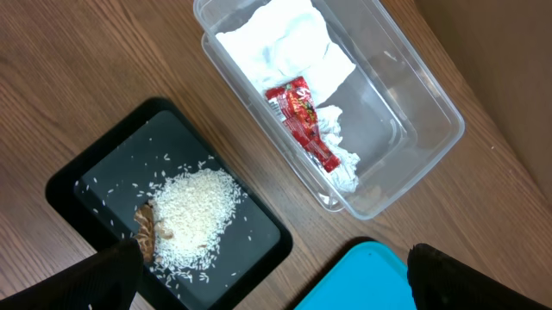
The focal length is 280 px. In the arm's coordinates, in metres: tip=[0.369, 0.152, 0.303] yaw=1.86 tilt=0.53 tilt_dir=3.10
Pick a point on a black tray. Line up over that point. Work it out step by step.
Black tray: at (156, 133)
Where the gripper would land: (237, 188)
Gap right in the picture ≈ -0.111 m
Gap up in the picture ≈ 0.076 m
Picture right, in the arm's axes = (cos(yaw), sin(yaw)) = (cos(1.86), sin(1.86)) = (-0.285, 0.958)
Picture up, in the arm's axes = (-sin(yaw), cos(yaw)) = (-0.958, -0.285)
Move = gap right * picture right + gap up * picture up = -0.111 * (-0.285, 0.958) + 0.076 * (-0.958, -0.285) = (-0.041, -0.128) m
Target = tip + move = (0.369, 0.152) + (-0.041, -0.128) = (0.328, 0.024) m
Length of the move = sqrt((-0.041)^2 + (-0.128)^2) = 0.134 m
Already lined up (within 0.02 m)? 0.134 >= 0.02, so no
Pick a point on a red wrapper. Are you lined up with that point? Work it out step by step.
Red wrapper: at (290, 99)
Where the gripper would land: (237, 188)
Gap right in the picture ≈ 0.068 m
Gap up in the picture ≈ 0.122 m
Picture right, in the arm's axes = (cos(yaw), sin(yaw)) = (cos(1.86), sin(1.86)) = (-0.285, 0.958)
Picture up, in the arm's axes = (-sin(yaw), cos(yaw)) = (-0.958, -0.285)
Move = gap right * picture right + gap up * picture up = 0.068 * (-0.285, 0.958) + 0.122 * (-0.958, -0.285) = (-0.136, 0.030) m
Target = tip + move = (0.369, 0.152) + (-0.136, 0.030) = (0.233, 0.182) m
Length of the move = sqrt((-0.136)^2 + 0.030^2) = 0.139 m
Lined up (within 0.02 m)? 0.139 >= 0.02, so no
